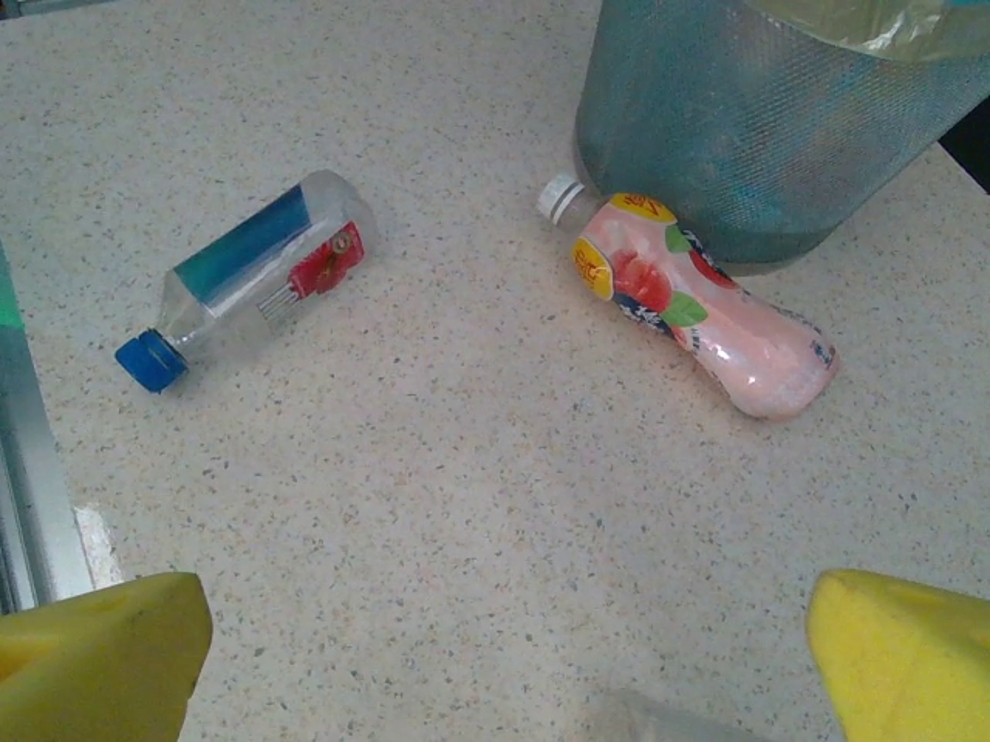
### Should the operator aim the camera further right or left to frame the blue-capped bottle @ (256, 271) in the middle?
left

### When the pink bottle @ (696, 302) is dragged toward the photo's centre, which side of it trails, left or right?
right

### If a reach ended at the blue-capped bottle @ (256, 271) instead of the pink bottle @ (696, 302), which way must the arm go to fix it, right or left?
right

